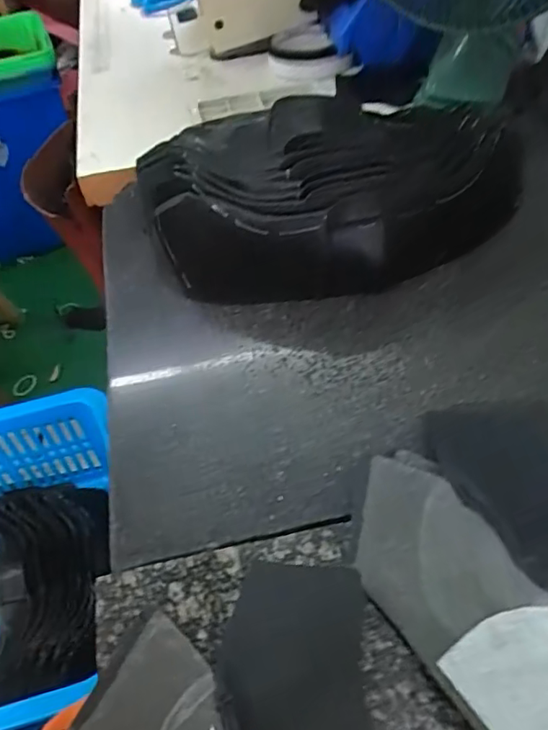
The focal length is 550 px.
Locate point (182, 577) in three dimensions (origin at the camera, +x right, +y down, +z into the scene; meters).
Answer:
(-0.045, 0.106, 0.274)

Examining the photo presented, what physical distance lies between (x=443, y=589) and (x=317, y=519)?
7.1cm

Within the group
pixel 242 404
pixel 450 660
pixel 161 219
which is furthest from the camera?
pixel 161 219

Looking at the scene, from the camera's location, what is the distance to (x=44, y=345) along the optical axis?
141.1 cm

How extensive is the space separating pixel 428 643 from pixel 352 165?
278 millimetres

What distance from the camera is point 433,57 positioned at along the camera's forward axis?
1.756ft

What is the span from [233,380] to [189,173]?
0.14 m

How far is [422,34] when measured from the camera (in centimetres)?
53.2

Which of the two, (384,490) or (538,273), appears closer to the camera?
(384,490)

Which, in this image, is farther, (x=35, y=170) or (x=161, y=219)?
(x=35, y=170)

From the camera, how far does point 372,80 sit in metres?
0.58

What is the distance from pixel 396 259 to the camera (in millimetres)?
372

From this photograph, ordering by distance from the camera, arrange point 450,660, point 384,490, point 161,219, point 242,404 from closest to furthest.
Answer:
point 450,660
point 384,490
point 242,404
point 161,219

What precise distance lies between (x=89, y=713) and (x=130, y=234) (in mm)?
324

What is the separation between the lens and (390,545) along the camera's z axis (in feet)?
0.86

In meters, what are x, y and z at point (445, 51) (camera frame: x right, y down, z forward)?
(0.164, -0.300, 0.528)

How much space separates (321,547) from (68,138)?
530 mm

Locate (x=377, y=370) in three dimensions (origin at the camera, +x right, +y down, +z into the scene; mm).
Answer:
(65, 3, 346)

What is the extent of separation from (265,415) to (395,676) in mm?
153

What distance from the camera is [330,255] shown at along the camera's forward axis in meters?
0.35

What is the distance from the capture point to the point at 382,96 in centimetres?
56.1

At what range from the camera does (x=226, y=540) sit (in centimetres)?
28.5

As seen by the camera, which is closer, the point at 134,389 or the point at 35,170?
the point at 134,389
